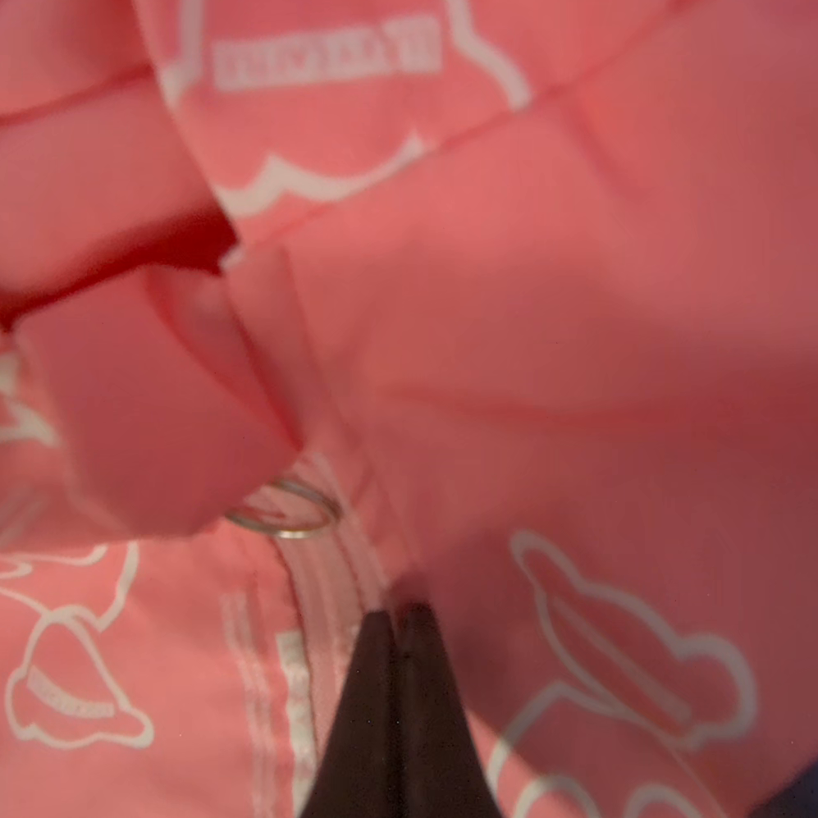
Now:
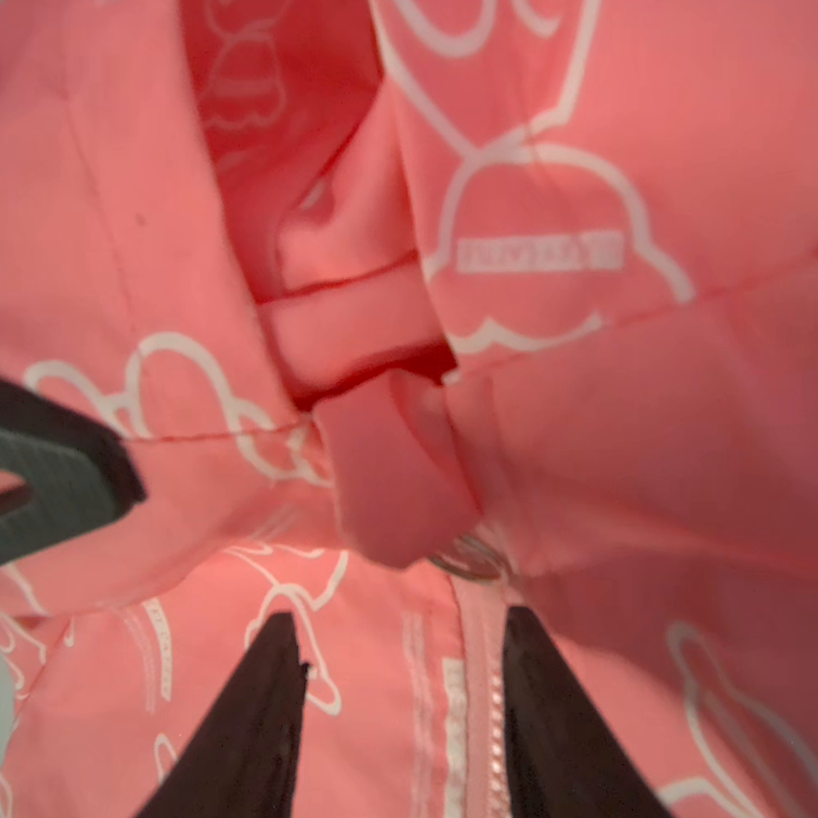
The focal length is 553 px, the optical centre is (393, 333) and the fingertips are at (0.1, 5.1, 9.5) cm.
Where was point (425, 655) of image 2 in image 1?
[254, 638]
